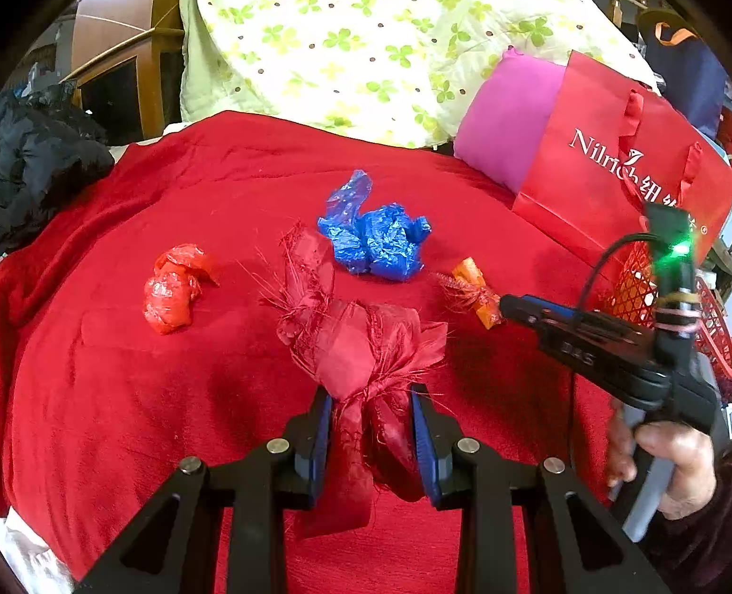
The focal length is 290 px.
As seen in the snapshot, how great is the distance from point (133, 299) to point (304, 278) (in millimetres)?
252

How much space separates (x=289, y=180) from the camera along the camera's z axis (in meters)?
0.447

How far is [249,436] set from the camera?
0.169 meters

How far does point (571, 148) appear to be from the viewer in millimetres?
320

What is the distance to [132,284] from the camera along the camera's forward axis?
253 millimetres

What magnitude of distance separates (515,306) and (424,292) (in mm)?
102

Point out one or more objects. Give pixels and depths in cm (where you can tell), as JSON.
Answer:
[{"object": "green floral quilt", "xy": [360, 55]}, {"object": "blue plastic bag", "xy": [376, 239], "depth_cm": 24.5}, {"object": "red plastic bag", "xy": [172, 288], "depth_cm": 20.4}, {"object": "pink cushion", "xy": [506, 120], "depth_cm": 47.5}, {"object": "red paper bag", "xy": [620, 181]}, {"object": "crumpled dark red fabric scrap", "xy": [355, 357], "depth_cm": 10.5}]

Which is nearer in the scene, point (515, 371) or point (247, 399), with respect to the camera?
point (247, 399)

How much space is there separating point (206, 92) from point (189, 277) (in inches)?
35.80

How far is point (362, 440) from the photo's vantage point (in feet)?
0.310

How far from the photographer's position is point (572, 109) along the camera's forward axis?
286mm

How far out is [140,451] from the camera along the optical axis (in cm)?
14.1

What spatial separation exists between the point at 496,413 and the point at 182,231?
1.359ft

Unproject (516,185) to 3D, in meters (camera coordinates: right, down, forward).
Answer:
(0.295, -0.226, 0.489)

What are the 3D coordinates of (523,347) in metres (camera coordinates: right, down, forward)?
(0.147, 0.045, 0.241)

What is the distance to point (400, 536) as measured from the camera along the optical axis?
131mm

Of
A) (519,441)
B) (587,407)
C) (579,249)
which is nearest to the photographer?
(519,441)
